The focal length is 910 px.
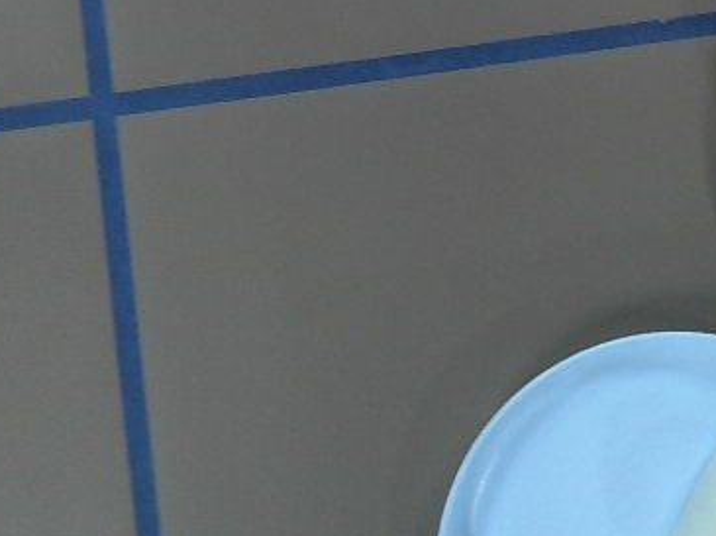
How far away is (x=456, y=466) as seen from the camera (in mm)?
372

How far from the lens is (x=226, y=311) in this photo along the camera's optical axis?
0.379 metres

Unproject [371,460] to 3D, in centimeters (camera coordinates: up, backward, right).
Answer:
(-7.7, -37.6, 0.6)

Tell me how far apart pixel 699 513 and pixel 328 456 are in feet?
0.488

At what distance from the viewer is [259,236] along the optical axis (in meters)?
0.376

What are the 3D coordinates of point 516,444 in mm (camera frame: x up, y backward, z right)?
(-70, -361, 63)

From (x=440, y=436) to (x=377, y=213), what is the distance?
0.308 feet

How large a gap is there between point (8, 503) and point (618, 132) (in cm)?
28.9

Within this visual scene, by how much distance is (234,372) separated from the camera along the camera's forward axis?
14.94 inches

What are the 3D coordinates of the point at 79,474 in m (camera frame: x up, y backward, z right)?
(-0.083, -0.387, -0.112)

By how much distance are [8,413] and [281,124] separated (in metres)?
0.161

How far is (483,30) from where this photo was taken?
0.365 meters

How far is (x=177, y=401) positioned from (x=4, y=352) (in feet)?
0.239

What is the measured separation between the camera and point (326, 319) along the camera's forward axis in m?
0.375

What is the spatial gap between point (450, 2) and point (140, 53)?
0.128 metres

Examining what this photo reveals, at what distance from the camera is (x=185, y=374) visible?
38.2cm

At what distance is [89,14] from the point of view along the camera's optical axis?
379mm

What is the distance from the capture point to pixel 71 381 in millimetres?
386
